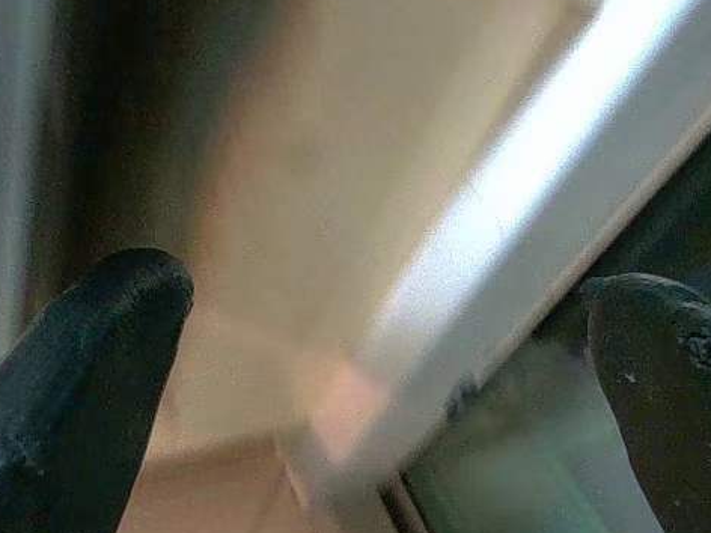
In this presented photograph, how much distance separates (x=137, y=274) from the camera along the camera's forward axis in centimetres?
8.0

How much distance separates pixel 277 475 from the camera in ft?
2.856

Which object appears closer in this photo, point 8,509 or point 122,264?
point 8,509

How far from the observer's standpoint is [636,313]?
8.5 centimetres

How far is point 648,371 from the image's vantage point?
0.084 m

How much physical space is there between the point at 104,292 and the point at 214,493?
0.848 metres

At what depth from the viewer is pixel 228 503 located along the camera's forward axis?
846mm

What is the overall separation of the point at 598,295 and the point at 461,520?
98.5 centimetres

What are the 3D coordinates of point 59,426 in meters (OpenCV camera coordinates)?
(-0.029, 0.016, 0.060)

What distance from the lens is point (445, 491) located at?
3.305 ft

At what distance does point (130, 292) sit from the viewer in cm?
7.5

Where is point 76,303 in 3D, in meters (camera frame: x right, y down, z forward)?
(-0.033, 0.004, 0.071)

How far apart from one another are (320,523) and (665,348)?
0.850 m

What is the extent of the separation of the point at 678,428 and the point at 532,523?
39.97 inches

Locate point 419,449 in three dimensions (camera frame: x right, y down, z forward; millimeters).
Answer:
(83, 239, 816)

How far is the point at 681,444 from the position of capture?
7.9 centimetres

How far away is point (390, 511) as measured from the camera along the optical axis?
35.84 inches

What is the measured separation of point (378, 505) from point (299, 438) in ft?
0.551
